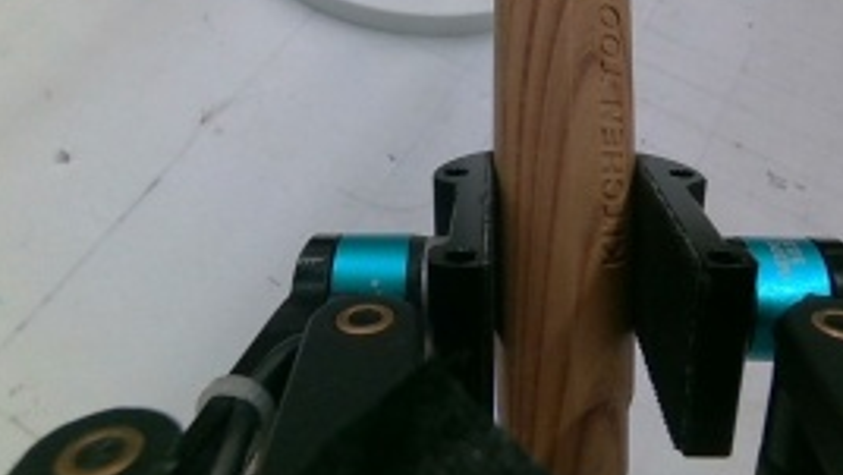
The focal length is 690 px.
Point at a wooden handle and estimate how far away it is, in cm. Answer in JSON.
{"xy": [564, 139], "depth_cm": 8.4}
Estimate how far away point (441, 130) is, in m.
0.281
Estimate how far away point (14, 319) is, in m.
0.231
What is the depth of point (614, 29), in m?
0.087
